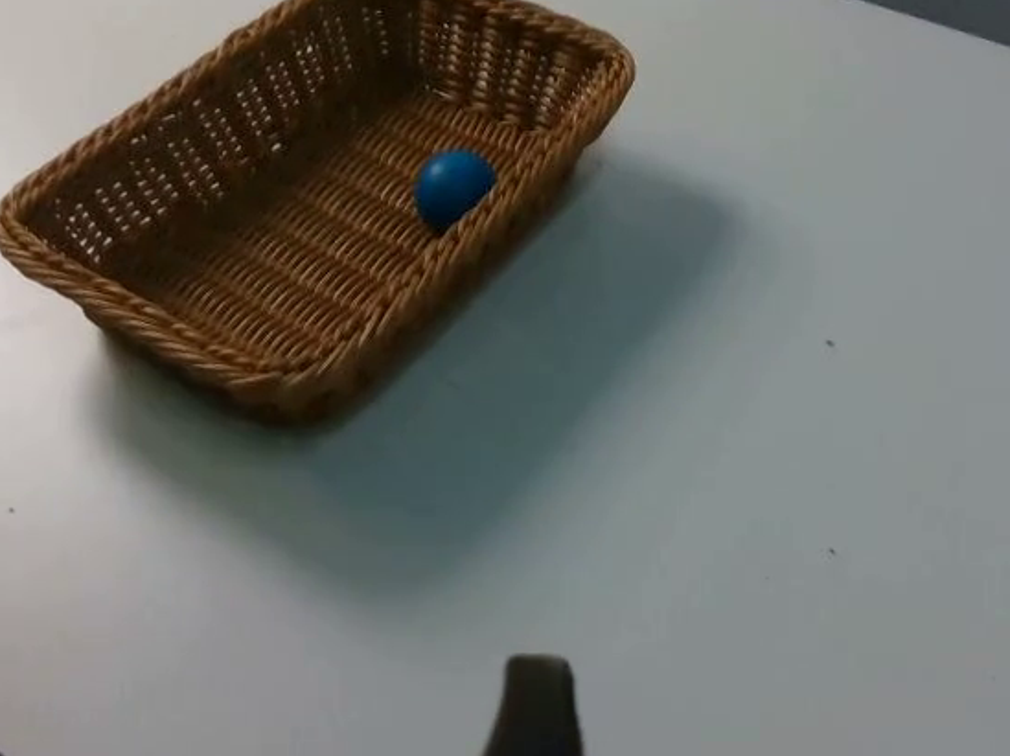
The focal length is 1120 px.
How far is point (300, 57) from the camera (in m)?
0.627
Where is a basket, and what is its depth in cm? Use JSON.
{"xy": [321, 183], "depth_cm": 61.3}
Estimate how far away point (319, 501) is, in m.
0.488
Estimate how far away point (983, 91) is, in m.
0.675
